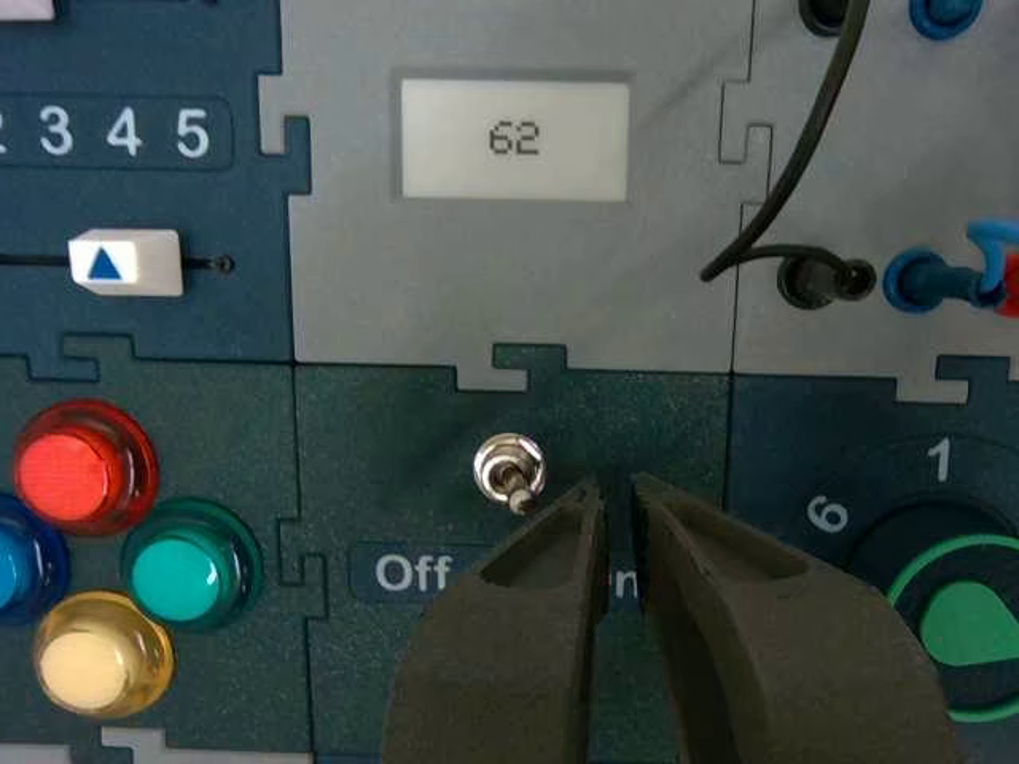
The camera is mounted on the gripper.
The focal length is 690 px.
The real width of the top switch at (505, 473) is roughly 0.02 m.
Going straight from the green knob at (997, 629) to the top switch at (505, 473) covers 0.11 m.
